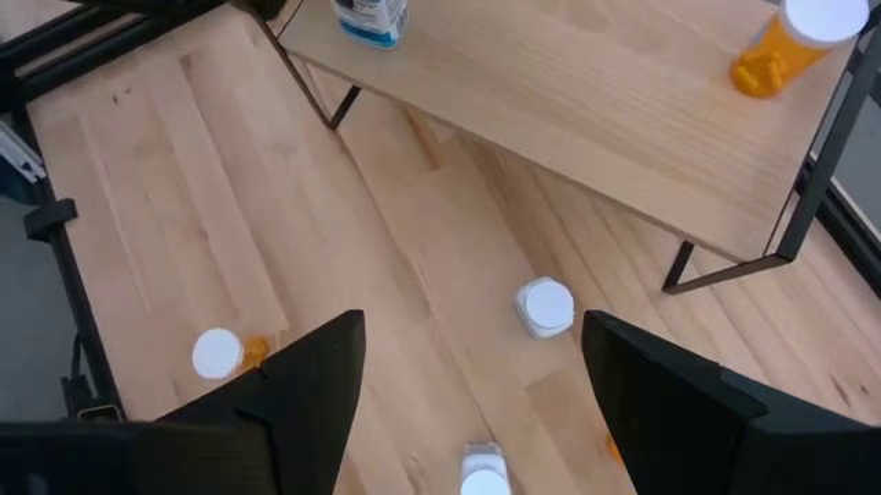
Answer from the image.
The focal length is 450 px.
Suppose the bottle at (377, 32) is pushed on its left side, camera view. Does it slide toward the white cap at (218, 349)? No
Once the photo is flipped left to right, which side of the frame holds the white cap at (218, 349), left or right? Right
